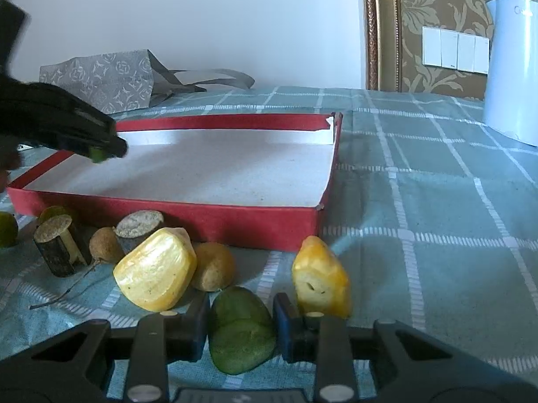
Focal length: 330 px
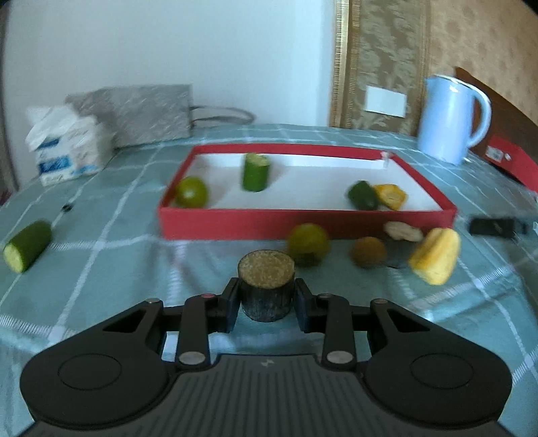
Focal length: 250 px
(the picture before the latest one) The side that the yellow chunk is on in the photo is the left.
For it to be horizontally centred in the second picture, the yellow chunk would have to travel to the left.
